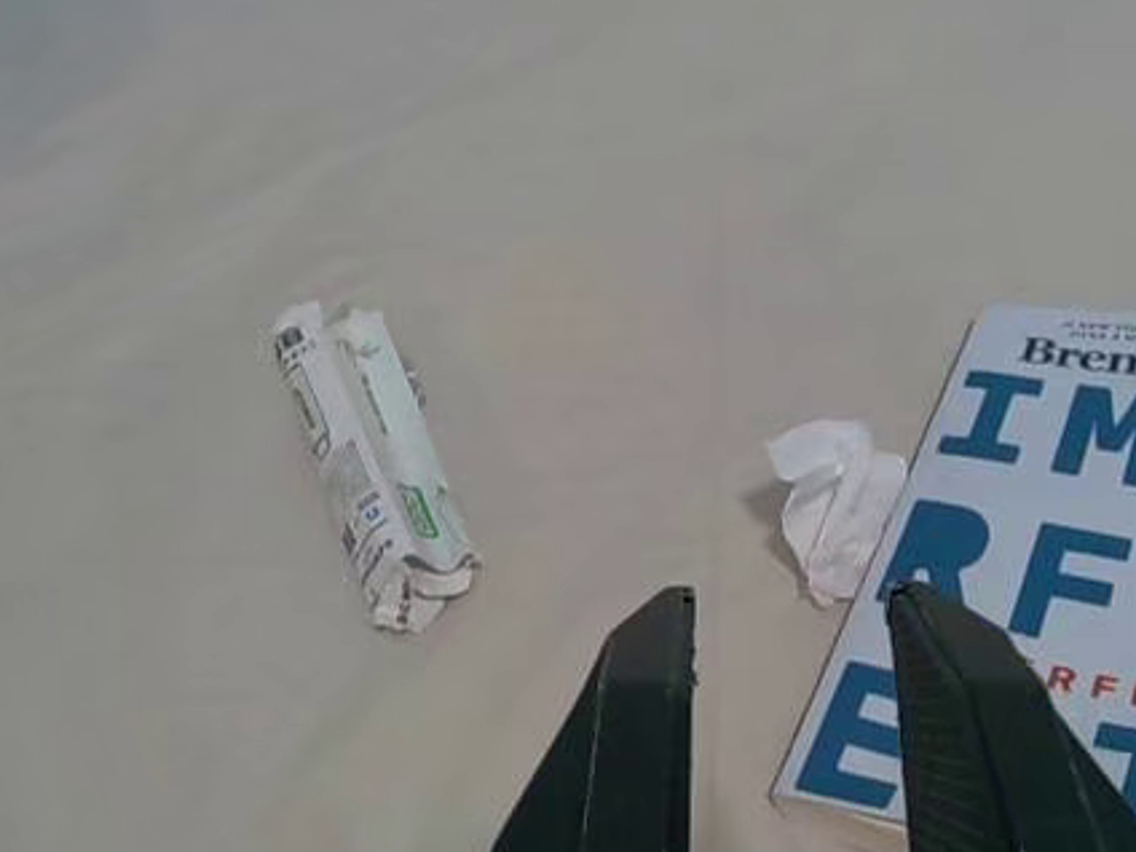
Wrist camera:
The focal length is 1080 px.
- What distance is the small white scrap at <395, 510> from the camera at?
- 33.7 cm
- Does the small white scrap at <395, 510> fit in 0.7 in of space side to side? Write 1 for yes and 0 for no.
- 0
